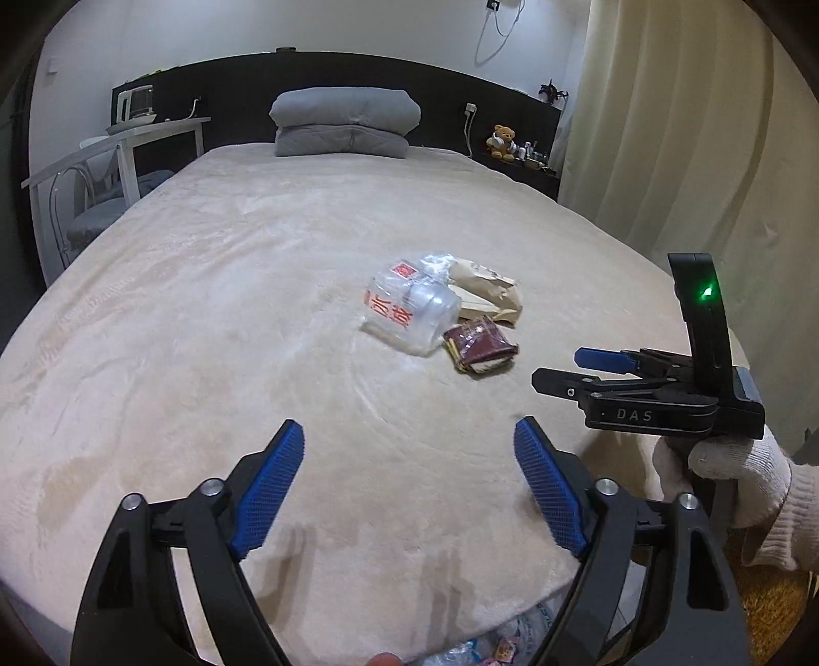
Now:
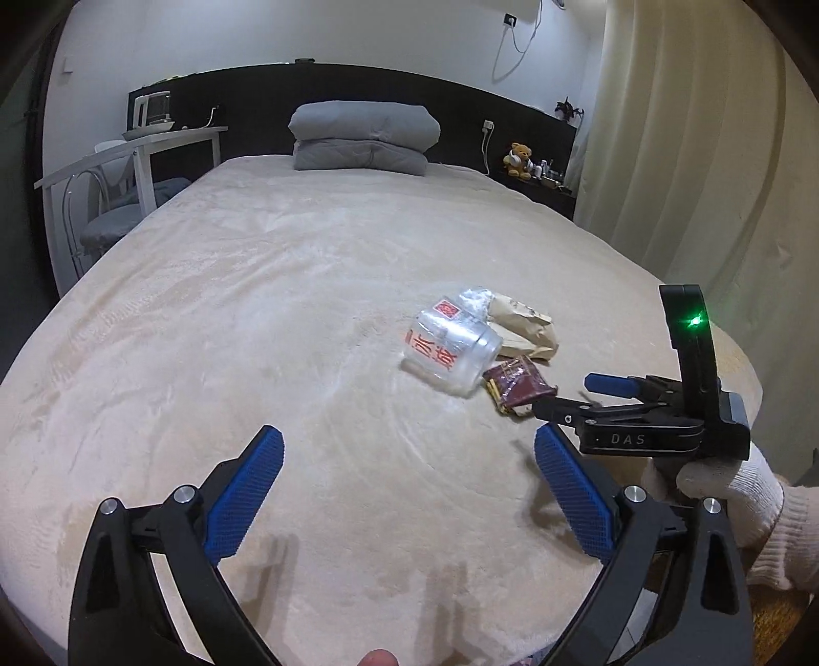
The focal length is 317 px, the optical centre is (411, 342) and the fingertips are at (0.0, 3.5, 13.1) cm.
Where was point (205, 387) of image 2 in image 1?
[176, 353]
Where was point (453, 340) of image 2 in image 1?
[409, 299]
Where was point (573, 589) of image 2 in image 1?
[539, 555]
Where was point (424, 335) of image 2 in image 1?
[380, 296]
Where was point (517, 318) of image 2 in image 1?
[479, 281]
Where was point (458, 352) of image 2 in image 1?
[413, 310]
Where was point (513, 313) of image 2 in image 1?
[474, 275]
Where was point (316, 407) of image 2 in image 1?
[276, 366]
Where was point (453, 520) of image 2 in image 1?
[405, 474]
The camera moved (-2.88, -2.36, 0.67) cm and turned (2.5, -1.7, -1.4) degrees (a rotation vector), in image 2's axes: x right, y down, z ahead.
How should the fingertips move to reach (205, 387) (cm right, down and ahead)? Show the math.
In image 1: (176, 353)
Lens distortion: too large to triangulate
Depth: about 22.3 cm
Right of the camera: about -17.2 cm
Down from the camera: about 3.8 cm
Offset = (right, down, depth) - fingertips = (-17.2, 3.8, 22.3) - (0.0, 3.5, 13.1) = (-17.2, 0.3, 9.2) cm
Between the fingers? no
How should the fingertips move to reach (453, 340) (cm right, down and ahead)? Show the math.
In image 1: (409, 299)
Lens distortion: small
Corrected for the turn = (409, 299) rotated by (-2.5, 1.7, 1.4) degrees = (419, 313)
Shift in x = 419 - 453 = -34 px
Pixels from centre = 419 - 411 = 8 px
Depth = (focal length * move right - pixels from centre * move ahead) / shift = (317 * (-2.88) - 8 * 0.67) / (-34) = (-912.96 - 5.36) / (-34) = -918.32 / (-34) = 27.0 cm
Right of the camera = (x - centre x) * depth / focal length = (453 - 411) * 27.0 / 317 = 3.6 cm
Down from the camera = (y - centre y) * depth / focal length = (340 - 342) * 27.0 / 317 = -0.2 cm
Offset = (right, down, depth) - fingertips = (3.6, -0.2, 27.0) - (0.0, 3.5, 13.1) = (3.6, -3.7, 13.9) cm
Between the fingers? no
